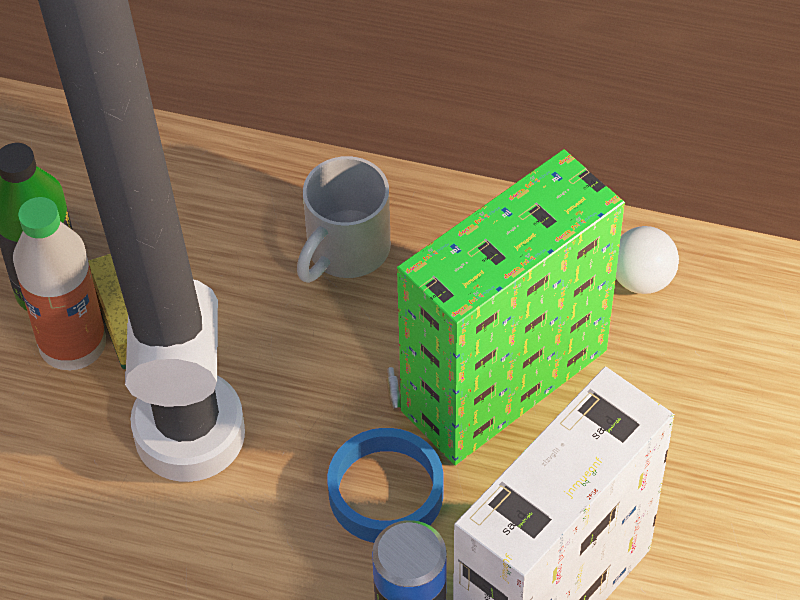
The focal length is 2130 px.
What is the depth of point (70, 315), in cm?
170.0
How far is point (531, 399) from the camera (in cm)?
172.3
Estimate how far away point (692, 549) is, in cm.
166.1
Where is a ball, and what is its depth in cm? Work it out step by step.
Location: (646, 260)
Edges: (643, 293), (652, 227)
Apparent size = sqrt((652 - 643)^2 + (293 - 227)^2) = 67 px
True size ≈ 5.6 cm
Distance from the camera = focal length * true size / apparent size = 2130 * 5.6 / 67 = 178.0 cm
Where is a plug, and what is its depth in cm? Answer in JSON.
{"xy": [393, 390], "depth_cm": 173.5}
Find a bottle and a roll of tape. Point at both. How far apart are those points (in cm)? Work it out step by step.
Bottle: pixel (58, 288), depth ≈ 166.6 cm
Roll of tape: pixel (380, 444), depth ≈ 170.5 cm
Gap in the image plane ≈ 28.1 cm
Depth gap = 170.5 - 166.6 = 3.9 cm
Distance = sqrt(gap in the image plane^2 + depth gap^2) = sqrt(28.1^2 + 3.9^2) = 28.4 cm
